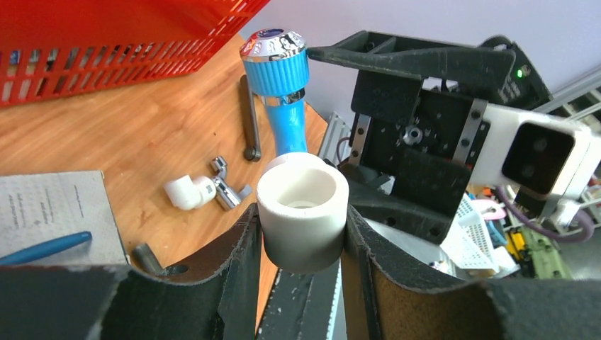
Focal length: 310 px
Select the object that is smaller in real life: the chrome cap at (274, 44) or the white end fitting at (303, 185).
chrome cap
For the white end fitting at (303, 185) to reach the chrome cap at (274, 44), which vertical direction in the image does it need to move?
up
